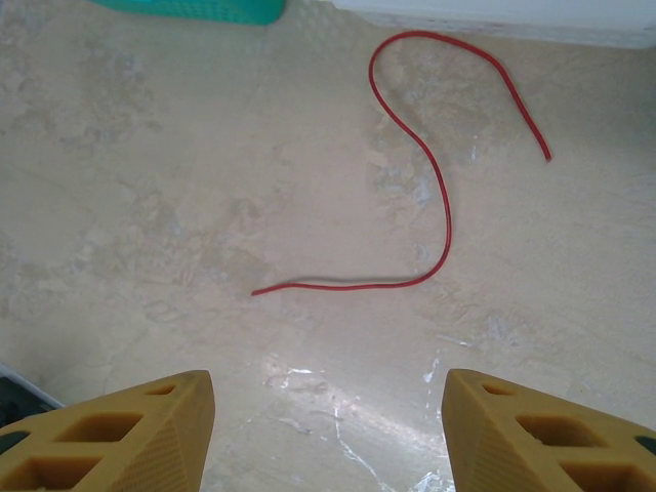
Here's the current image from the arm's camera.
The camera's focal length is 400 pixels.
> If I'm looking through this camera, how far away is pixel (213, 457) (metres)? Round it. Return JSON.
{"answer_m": 0.35}
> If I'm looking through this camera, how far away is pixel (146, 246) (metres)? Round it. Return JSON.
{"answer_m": 0.38}
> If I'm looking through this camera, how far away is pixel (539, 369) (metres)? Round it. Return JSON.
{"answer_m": 0.26}
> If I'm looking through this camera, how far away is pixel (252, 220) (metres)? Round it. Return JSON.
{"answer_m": 0.34}
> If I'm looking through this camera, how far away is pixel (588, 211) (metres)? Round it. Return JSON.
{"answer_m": 0.26}
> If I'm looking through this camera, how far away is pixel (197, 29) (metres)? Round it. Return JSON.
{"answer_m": 0.37}
